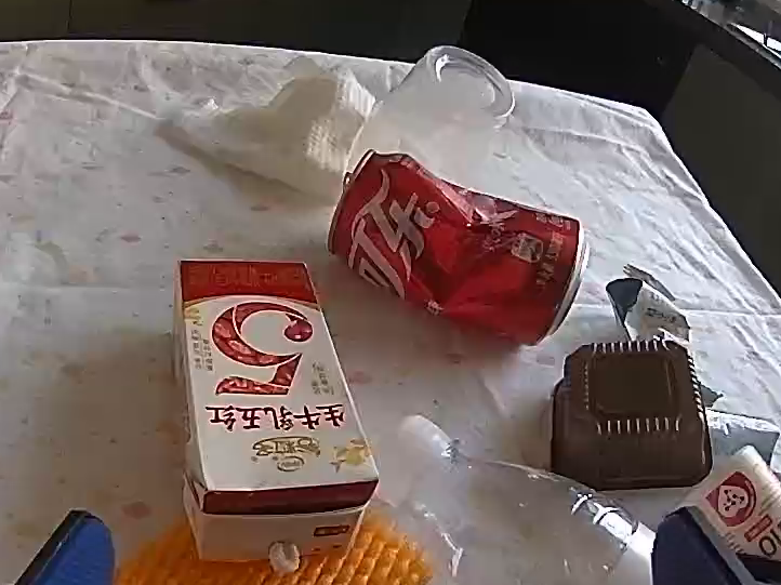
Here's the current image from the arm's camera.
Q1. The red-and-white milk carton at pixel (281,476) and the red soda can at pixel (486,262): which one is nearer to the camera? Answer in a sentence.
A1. Looking at the red-and-white milk carton at pixel (281,476) and the red soda can at pixel (486,262), what sits nearer the lens is the red-and-white milk carton.

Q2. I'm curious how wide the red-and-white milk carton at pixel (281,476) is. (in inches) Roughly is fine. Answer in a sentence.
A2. A gripper closing on the red-and-white milk carton at pixel (281,476) needs an opening of about 2 inches.

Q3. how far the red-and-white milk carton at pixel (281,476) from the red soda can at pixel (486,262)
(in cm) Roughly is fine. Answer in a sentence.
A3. As the crow flies, the red-and-white milk carton at pixel (281,476) to the red soda can at pixel (486,262) is 14 centimeters.

